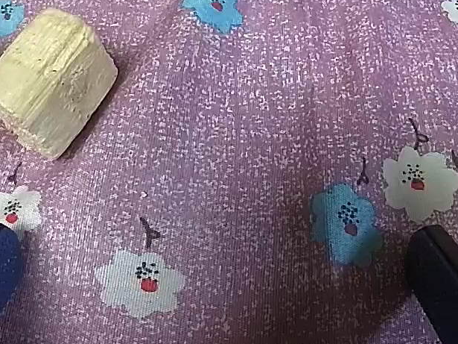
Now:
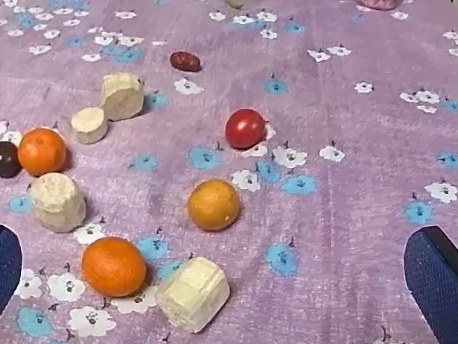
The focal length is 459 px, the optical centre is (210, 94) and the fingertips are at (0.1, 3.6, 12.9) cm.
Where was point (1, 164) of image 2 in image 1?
out of view
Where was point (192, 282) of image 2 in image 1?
[27, 57]
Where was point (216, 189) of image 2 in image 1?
out of view
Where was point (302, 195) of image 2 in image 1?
out of view
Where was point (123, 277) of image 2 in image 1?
out of view
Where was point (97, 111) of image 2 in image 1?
out of view
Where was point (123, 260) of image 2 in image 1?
out of view
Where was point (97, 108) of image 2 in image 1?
out of view
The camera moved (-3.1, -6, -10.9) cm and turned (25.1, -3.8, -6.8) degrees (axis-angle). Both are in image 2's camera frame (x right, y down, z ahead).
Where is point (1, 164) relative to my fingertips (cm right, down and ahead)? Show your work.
In image 1: out of view, so can't triangulate
Depth: about 29.9 cm
Right of the camera: about -14.9 cm
Down from the camera: about 4.9 cm
From the fingertips = (right, down, depth) - fingertips = (-14.9, 4.9, 29.9) - (0.1, 3.6, 12.9) = (-15.0, 1.3, 17.0) cm
If I closed now, would that point be between the fingertips? no
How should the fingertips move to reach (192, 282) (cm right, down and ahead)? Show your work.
In image 1: (27, 57)
Lens distortion: large, but it mostly cancels out here
With the camera's turn undone = (27, 57) rotated by (-25.1, 3.8, 6.8) degrees = (47, 242)
Parallax in x = 47 - 192 = -145 px
Pixels from centre = 47 - 210 = -163 px
Depth = (focal length * move right - pixels from centre * move ahead) / parallax = (459 * (-3.1) - (-163) * (-10.9)) / (-145) = (-1422.9 - 1776.7) / (-145) = -3199.6 / (-145) = 22.1 cm
Right of the camera: about -0.9 cm
Down from the camera: about 9.6 cm
From the fingertips = (right, down, depth) - fingertips = (-0.9, 9.6, 22.1) - (0.1, 3.6, 12.9) = (-1.0, 6.0, 9.2) cm
If I closed now, would that point be between the fingertips? no
